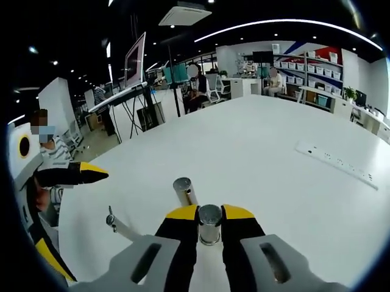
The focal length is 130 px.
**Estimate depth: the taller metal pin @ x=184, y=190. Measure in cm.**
12.5 centimetres.

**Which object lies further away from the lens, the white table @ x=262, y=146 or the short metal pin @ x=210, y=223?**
The white table.

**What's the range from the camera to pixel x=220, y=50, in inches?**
178.1 inches.

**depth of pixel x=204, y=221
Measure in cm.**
9.1 centimetres.

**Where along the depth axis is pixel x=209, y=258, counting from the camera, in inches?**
4.2 inches.

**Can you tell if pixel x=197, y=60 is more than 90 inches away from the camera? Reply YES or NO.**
YES.

